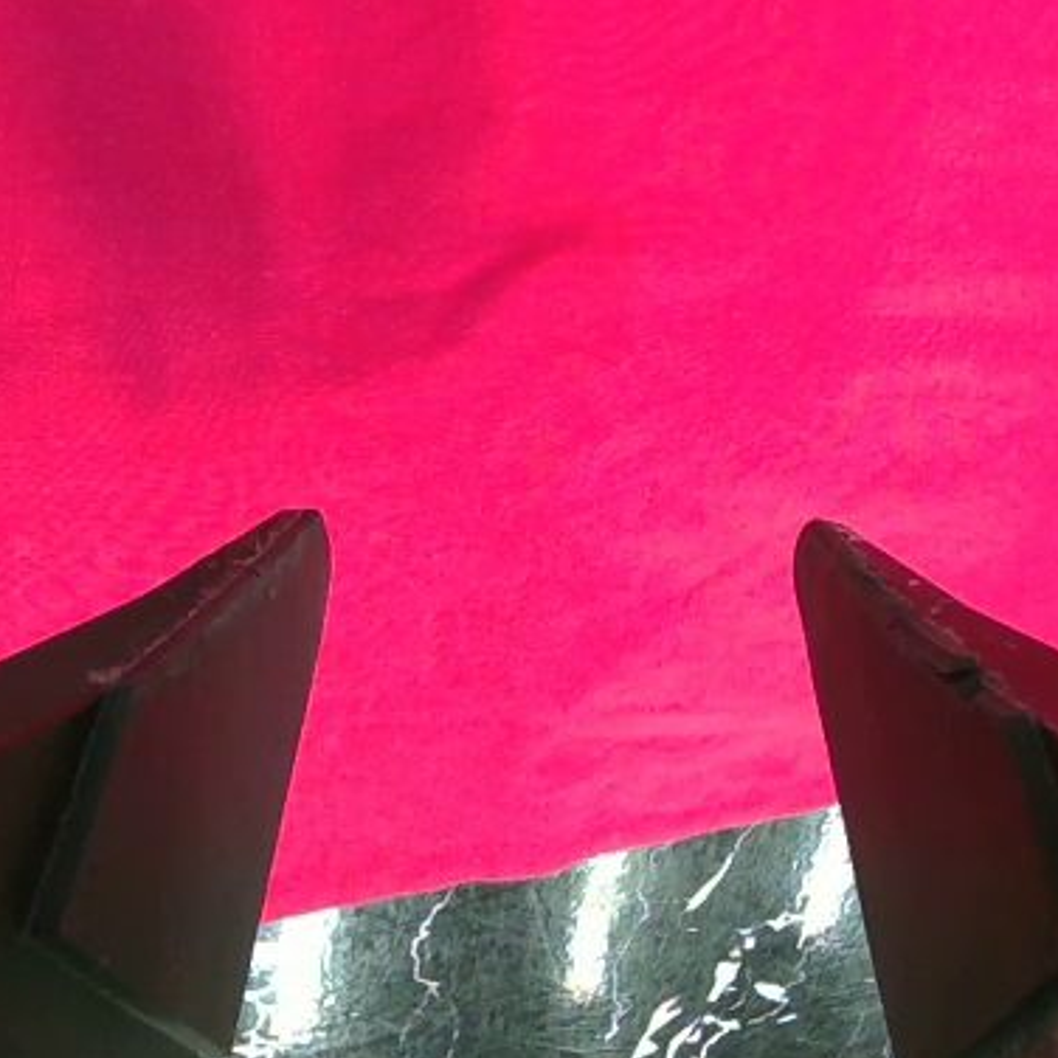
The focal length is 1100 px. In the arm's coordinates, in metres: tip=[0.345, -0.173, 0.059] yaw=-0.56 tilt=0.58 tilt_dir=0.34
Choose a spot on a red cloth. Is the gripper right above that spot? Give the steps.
Red cloth: at (575, 156)
Where the gripper would land: (465, 420)
Error right in the picture ≈ 0.020 m
Error up in the picture ≈ 0.044 m
Picture right, in the arm's axes = (cos(yaw), sin(yaw)) = (cos(-0.56), sin(-0.56)) = (0.847, -0.531)
Picture up, in the arm's axes = (-sin(yaw), cos(yaw)) = (0.531, 0.847)
Move = error right × picture right + error up × picture up = 0.020 × (0.847, -0.531) + 0.044 × (0.531, 0.847) = (0.040, 0.027) m
Goal = tip + move = (0.345, -0.173) + (0.040, 0.027) = (0.385, -0.146) m
Distance to move = √(0.040² + 0.027²) = 0.048 m
Lined up (within 0.02 m)? 0.048 ≥ 0.02, so no
